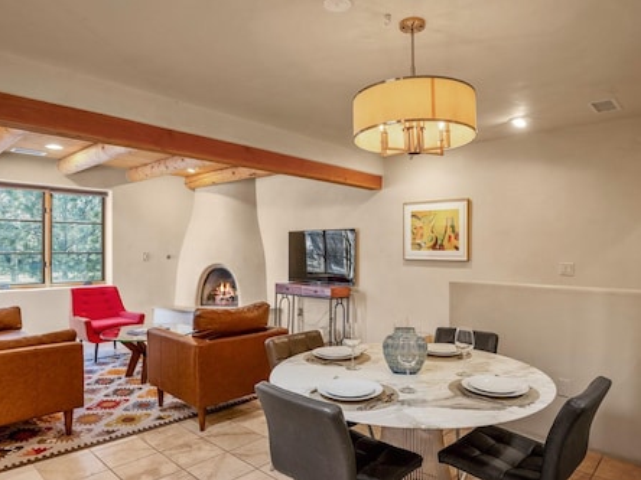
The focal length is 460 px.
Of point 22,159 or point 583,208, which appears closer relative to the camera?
point 583,208

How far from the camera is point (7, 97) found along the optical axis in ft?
8.91

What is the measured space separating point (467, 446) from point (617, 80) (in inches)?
96.3

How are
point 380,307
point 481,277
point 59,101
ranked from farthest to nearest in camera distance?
point 380,307 > point 481,277 > point 59,101

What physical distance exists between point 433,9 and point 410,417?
1776 millimetres

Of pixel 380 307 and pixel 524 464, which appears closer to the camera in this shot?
pixel 524 464

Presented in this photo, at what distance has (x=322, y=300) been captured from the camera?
605cm

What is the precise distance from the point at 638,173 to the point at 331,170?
2.65 metres

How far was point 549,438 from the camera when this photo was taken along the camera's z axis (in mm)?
1663

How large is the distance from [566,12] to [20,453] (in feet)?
13.4

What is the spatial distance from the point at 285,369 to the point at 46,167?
5.50 metres

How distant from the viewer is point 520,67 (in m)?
2.73

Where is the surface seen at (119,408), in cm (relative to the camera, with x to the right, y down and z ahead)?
(-170, 144, 387)

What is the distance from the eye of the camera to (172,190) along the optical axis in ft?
24.6

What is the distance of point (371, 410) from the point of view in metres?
1.76

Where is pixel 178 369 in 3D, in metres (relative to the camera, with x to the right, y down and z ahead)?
(-1.11, 1.02, 3.57)

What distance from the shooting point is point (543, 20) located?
2.19 m

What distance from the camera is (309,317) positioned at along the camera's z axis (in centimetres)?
621

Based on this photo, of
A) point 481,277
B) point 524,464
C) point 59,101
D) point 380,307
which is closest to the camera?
point 524,464

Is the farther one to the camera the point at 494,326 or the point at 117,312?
the point at 117,312

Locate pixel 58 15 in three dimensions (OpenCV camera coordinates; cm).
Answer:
(-124, -106, 225)

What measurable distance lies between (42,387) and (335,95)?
2.83m

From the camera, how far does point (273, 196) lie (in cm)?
675
